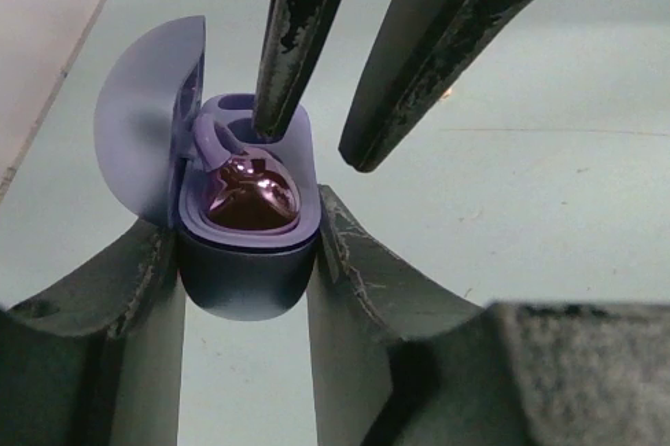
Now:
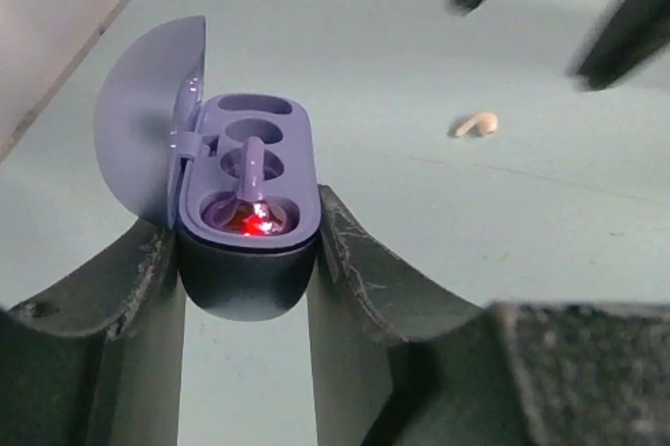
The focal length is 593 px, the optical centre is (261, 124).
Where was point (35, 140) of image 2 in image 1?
[17, 193]
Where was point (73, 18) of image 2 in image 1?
[34, 66]
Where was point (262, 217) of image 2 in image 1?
moved
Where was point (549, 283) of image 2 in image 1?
[527, 233]
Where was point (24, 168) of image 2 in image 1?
[11, 221]
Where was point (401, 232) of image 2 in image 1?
[377, 211]
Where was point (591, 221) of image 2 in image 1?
[557, 164]
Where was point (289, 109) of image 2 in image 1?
moved
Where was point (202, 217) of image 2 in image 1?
moved
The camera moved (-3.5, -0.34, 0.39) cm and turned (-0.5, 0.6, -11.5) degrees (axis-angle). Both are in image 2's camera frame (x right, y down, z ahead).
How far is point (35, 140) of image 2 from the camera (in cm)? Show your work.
Match in image 1: (17, 193)
Lens distortion: small
With the camera's turn undone = (17, 193) rotated by (0.5, -0.6, 11.5) degrees = (2, 137)
Parallax in x = 2 - 35 = -33 px
Pixels from centre = 2 - 261 = -259 px
Depth = (focal length * move right - pixels from centre * move ahead) / parallax = (593 * (-3.5) - (-259) * 0.39) / (-33) = (-2075.5 - (-101.01)) / (-33) = -1974.49 / (-33) = 59.8 cm
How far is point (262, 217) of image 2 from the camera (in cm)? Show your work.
Match in image 1: it moved, so can't triangulate
Depth by eye ~ 10.8 cm
